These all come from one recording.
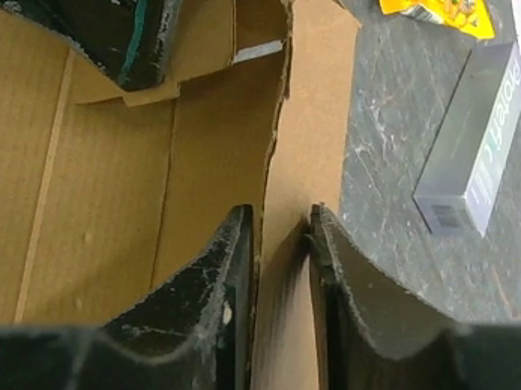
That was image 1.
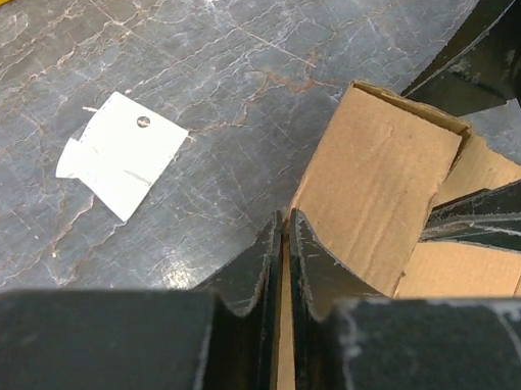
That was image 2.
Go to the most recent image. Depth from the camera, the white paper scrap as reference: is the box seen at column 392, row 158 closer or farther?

closer

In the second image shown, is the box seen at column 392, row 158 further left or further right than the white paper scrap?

right

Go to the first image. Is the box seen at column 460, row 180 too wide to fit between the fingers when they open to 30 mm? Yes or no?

Yes

